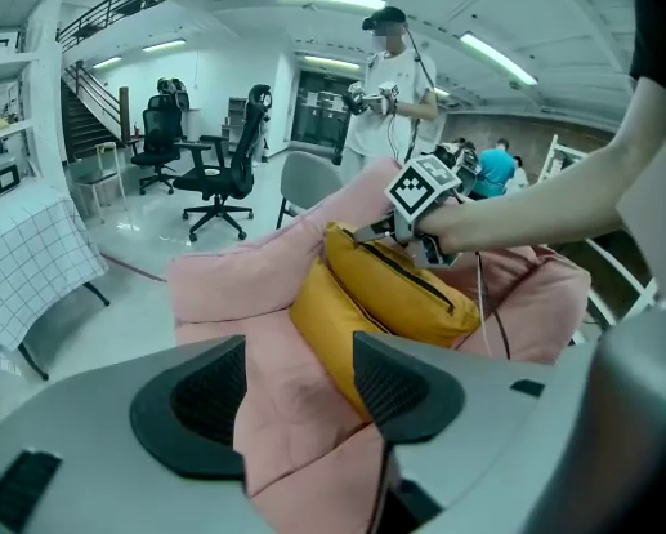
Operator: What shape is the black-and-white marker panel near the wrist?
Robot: Square
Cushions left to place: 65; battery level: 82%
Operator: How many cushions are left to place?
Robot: 65 cushions
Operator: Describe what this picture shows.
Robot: A hand wearing a device with a black-and-white marker reaches for yellow cushions on a pink padded seat in a large room with office chairs and other people.
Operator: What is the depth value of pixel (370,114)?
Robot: approximately 87.4 cm
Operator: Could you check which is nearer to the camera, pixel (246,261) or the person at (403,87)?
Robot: pixel (246,261)
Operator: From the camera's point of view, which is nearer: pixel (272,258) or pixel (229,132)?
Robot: pixel (272,258)
